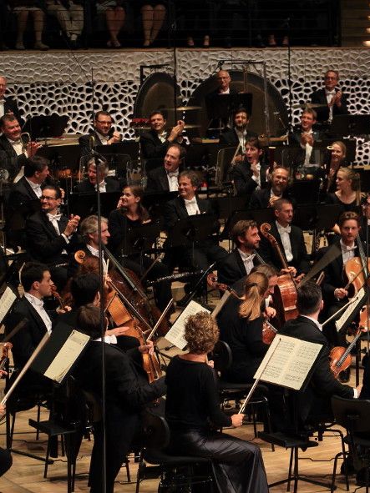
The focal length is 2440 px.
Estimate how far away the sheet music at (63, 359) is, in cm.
1360.9
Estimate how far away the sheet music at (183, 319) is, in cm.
1471.9
